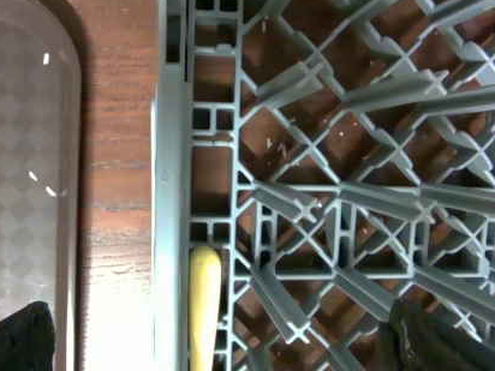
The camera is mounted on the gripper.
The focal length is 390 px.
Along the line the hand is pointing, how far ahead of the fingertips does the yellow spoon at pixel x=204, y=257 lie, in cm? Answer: 11.4 cm
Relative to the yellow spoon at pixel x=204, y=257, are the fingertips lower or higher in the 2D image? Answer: lower
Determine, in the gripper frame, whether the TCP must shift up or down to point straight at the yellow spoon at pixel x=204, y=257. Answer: down
